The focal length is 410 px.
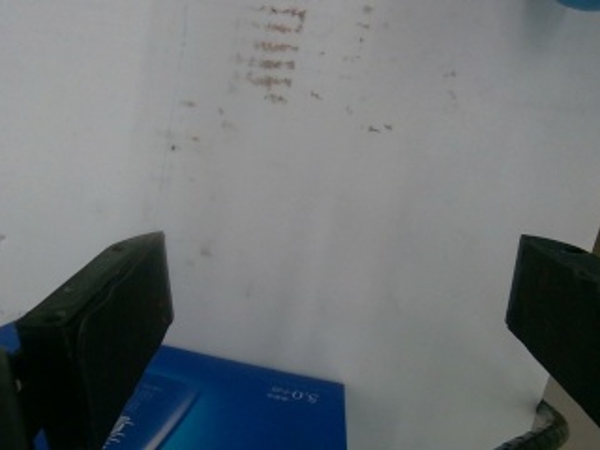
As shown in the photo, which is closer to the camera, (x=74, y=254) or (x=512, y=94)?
(x=512, y=94)

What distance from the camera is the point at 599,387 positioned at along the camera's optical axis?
71 mm

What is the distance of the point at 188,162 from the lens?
28.3 cm

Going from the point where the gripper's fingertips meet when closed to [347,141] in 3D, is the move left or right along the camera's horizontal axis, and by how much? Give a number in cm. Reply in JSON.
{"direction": "right", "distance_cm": 2.3}

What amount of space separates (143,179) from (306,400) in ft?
0.618

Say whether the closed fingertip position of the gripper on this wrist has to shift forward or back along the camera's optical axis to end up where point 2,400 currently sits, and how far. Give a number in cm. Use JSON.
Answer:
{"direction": "back", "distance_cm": 6.0}

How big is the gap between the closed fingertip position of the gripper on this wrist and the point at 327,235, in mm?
169

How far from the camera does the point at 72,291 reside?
0.236ft

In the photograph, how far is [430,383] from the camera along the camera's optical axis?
0.292 metres

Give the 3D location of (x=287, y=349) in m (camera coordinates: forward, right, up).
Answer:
(0.296, -0.009, -0.091)

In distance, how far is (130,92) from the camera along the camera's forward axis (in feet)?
0.918

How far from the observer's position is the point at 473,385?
0.290 meters

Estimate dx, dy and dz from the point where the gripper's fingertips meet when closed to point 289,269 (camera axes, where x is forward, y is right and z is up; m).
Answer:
(0.174, -0.017, -0.023)

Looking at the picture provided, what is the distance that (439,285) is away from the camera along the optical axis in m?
0.282

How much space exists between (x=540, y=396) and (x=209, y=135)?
0.979 feet

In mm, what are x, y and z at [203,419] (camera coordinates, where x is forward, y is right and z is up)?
(231, -55, -111)

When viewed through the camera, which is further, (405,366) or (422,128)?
(405,366)

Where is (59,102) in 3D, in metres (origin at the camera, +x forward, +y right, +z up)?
(0.284, -0.169, 0.086)

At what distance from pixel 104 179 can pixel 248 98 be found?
118 mm

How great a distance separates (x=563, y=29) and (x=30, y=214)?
385 millimetres

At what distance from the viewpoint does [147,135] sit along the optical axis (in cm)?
28.3

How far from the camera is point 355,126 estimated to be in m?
0.272

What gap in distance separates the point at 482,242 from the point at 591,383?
0.217 meters

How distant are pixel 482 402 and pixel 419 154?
0.601 feet
